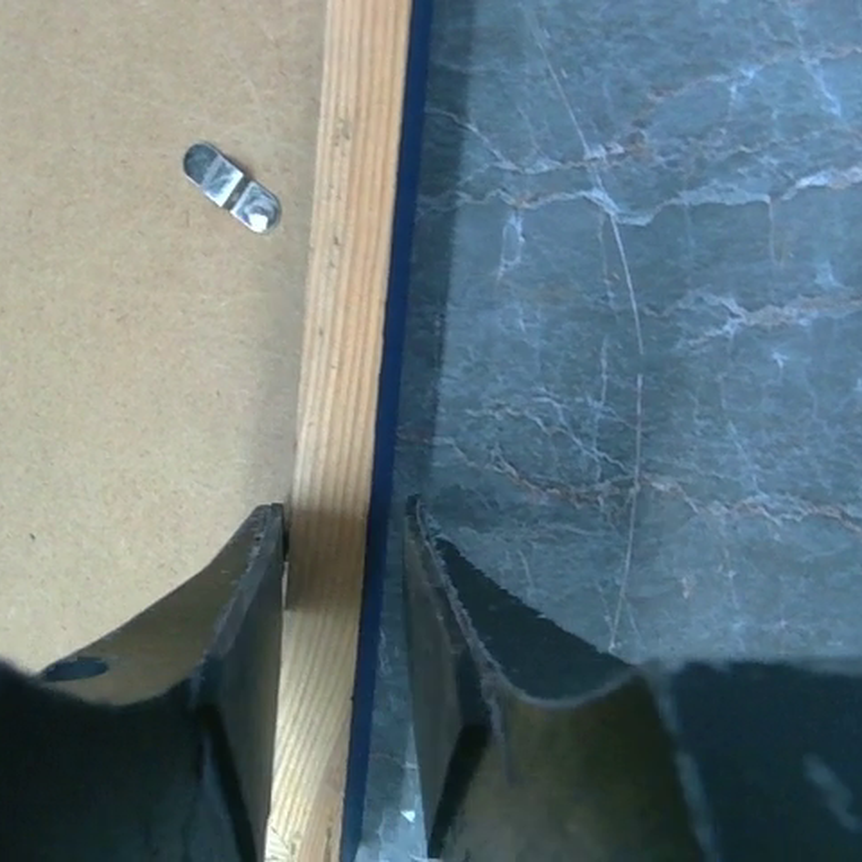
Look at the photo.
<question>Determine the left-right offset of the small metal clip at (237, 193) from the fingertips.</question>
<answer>left 0.8 inches</answer>
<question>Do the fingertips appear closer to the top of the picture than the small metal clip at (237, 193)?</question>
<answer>no</answer>
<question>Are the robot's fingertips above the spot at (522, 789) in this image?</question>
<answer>yes</answer>
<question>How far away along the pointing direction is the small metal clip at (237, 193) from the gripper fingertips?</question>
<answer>approx. 2.0 inches</answer>
